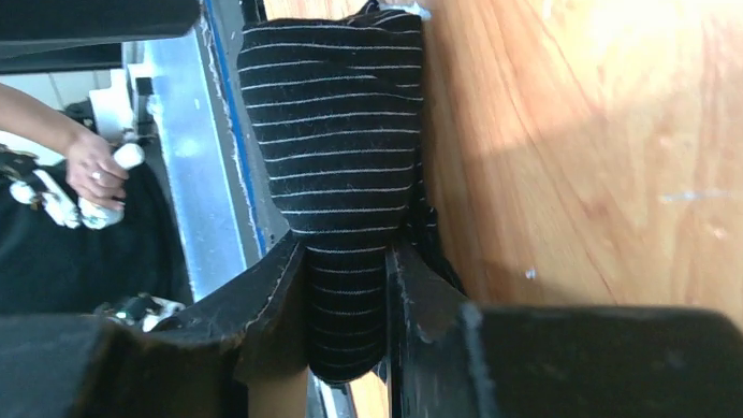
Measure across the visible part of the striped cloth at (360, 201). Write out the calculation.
Actual size ≈ 8.0 cm
Opposite edges: (324, 21), (385, 321)
Size in the image = √((385 − 324)² + (321 − 21)²) = 306 px
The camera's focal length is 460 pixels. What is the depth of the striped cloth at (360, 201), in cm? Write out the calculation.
Depth = focal length × actual size / size in the image = 460 × 8.0 / 306 = 12.0 cm
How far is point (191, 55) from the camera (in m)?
0.42
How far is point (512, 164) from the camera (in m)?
0.11
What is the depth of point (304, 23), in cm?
11.5
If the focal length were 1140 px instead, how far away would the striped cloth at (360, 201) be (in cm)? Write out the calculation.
Depth = focal length × actual size / size in the image = 1140 × 8.0 / 306 = 29.8 cm
